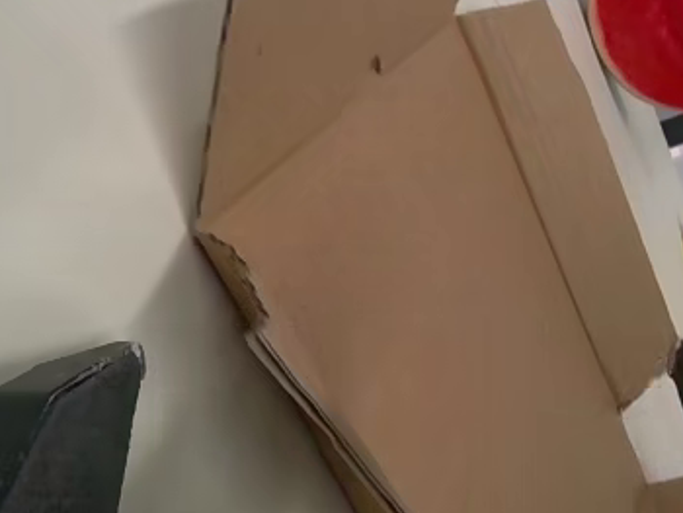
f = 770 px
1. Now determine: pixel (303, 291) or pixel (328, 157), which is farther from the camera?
pixel (328, 157)
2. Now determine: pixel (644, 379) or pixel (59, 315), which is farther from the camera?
pixel (644, 379)
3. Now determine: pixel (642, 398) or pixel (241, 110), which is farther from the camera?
pixel (642, 398)
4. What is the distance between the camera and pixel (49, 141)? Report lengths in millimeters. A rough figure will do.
105
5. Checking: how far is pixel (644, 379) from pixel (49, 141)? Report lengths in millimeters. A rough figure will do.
279
